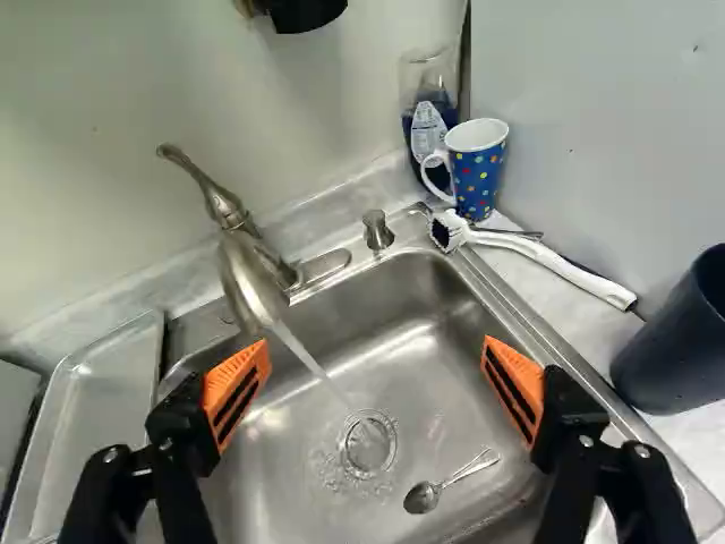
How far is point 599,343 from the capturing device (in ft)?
1.040

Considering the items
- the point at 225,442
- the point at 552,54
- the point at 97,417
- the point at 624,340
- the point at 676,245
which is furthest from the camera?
the point at 97,417

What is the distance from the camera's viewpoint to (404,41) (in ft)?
1.343

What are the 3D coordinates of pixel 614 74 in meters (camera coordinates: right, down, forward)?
(0.223, -0.193, 0.241)

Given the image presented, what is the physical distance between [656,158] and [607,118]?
61 millimetres

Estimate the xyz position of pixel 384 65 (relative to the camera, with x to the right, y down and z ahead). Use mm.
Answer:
(18, -342, 422)

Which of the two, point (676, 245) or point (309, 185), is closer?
point (676, 245)

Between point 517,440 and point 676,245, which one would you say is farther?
point 517,440

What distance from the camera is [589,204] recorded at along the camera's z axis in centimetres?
32.7

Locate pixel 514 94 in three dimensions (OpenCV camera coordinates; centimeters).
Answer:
(18.9, -25.1, 35.7)

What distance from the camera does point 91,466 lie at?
0.094 m

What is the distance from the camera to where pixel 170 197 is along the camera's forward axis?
43.2 cm

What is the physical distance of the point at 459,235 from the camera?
42.6 centimetres

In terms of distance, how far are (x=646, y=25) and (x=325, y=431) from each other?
2.233 ft

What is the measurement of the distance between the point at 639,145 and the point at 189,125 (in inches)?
21.15

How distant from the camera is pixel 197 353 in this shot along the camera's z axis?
0.469 meters

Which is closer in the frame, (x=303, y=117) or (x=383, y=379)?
(x=303, y=117)

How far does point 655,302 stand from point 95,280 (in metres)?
0.831

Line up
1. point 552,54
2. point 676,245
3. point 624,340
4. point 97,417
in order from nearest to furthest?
point 676,245 → point 552,54 → point 624,340 → point 97,417

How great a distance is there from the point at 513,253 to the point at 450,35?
36.2 cm

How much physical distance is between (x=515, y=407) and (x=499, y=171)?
376 millimetres

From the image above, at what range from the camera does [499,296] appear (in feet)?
1.272

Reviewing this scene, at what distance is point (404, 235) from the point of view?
0.513 m
